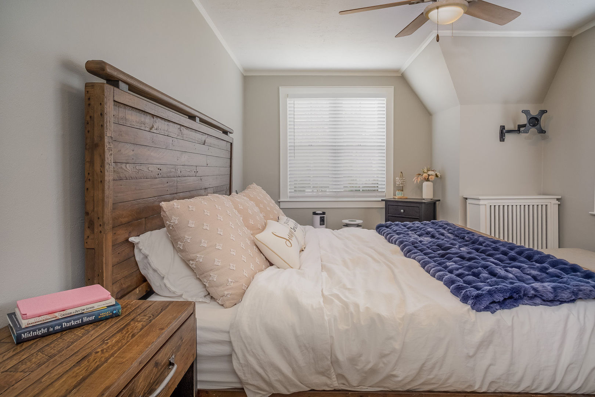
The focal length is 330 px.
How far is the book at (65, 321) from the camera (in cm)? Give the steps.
Endpoints: (8, 325), (121, 314)
Actual size ≈ 32.4 cm
Apparent size = √((121 − 8)² + (325 − 314)²) = 114 px
Depth = focal length × actual size / apparent size = 330 × 32.4 / 114 = 93.8 cm
